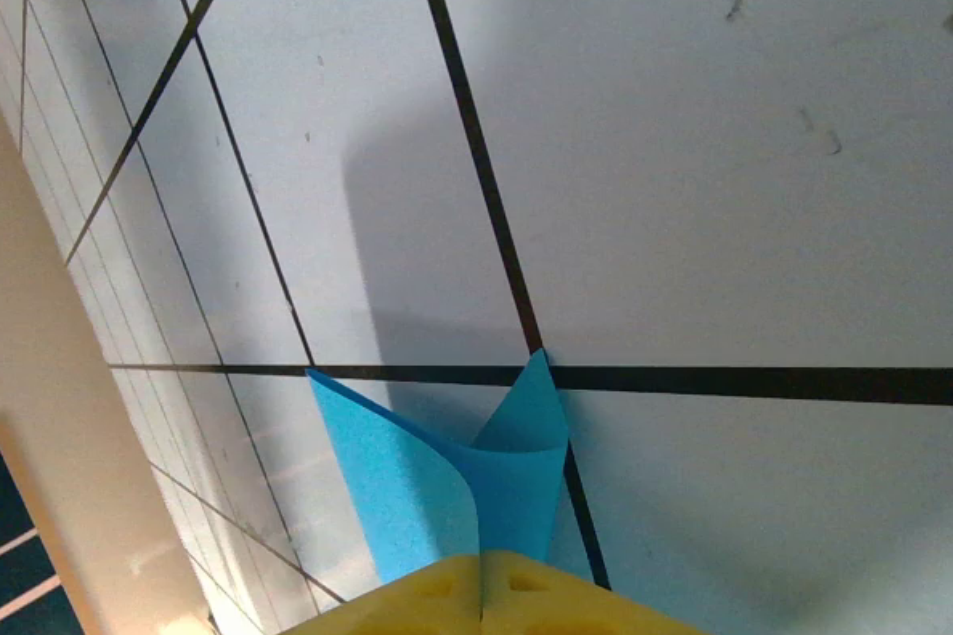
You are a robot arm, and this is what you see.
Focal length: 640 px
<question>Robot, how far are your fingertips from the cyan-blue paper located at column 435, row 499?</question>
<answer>17 mm</answer>
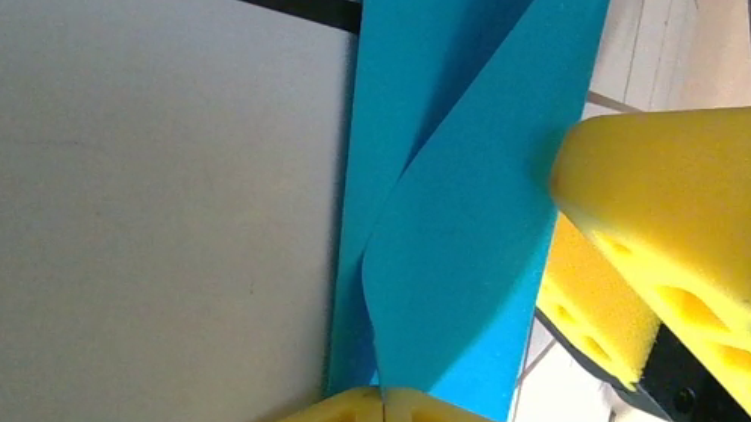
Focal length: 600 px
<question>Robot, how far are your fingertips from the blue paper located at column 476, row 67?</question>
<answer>62 mm</answer>
